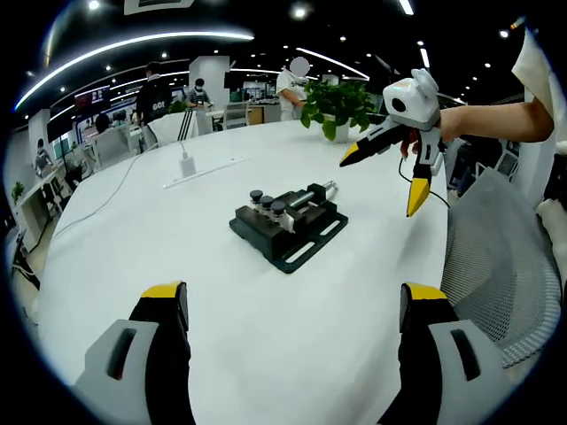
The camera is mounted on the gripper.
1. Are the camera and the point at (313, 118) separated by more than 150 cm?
no
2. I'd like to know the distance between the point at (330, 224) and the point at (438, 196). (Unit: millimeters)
369
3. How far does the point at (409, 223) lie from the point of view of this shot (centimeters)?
30.3
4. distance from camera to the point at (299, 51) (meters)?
4.184
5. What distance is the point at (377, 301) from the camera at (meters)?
0.178
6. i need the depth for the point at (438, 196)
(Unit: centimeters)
40.3
